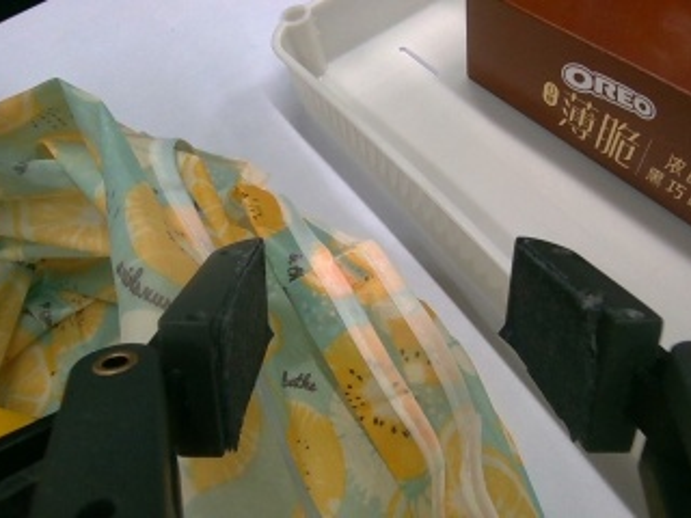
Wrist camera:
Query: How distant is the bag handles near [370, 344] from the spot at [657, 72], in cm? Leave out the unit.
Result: 13.5
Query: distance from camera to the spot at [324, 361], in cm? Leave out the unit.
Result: 15.3
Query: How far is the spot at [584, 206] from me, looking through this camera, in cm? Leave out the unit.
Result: 19.8
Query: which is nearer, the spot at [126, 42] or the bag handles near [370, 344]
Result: bag handles near [370, 344]
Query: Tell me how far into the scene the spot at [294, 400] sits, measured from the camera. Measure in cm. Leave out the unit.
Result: 16.1
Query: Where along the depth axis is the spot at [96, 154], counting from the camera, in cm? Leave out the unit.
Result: 14.3
